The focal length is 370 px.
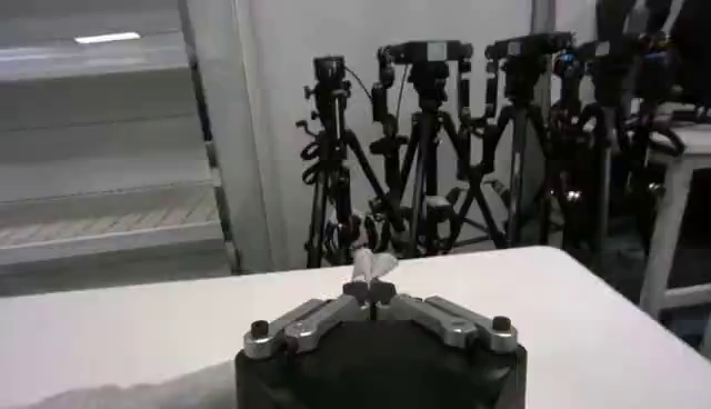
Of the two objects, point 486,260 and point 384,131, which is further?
point 384,131

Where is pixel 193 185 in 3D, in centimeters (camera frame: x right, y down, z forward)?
(-50.9, -8.1, 112.5)

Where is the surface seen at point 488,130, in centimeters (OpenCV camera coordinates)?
(38.4, -24.2, 109.8)

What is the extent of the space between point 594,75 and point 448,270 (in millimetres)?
945

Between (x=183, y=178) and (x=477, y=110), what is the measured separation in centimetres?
105.4

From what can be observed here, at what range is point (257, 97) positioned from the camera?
125.2cm

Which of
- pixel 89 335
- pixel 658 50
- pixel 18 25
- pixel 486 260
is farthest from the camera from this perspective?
pixel 18 25

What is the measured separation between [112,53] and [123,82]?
1.267ft

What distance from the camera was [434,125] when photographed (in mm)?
972

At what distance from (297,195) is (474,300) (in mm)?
1077

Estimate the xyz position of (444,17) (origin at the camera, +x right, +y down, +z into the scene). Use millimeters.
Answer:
(309, -705, 1328)

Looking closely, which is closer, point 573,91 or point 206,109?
point 206,109

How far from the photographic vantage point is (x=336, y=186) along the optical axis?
836mm

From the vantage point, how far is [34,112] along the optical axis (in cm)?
104.1

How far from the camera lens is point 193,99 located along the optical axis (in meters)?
1.084

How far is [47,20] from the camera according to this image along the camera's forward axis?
1.004 meters

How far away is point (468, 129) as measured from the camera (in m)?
1.081

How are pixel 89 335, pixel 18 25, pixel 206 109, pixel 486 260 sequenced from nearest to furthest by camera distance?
pixel 89 335 → pixel 486 260 → pixel 206 109 → pixel 18 25

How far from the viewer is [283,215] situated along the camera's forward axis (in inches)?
54.73

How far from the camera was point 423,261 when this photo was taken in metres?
0.459

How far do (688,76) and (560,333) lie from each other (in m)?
1.243

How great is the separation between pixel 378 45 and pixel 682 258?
50.23 inches
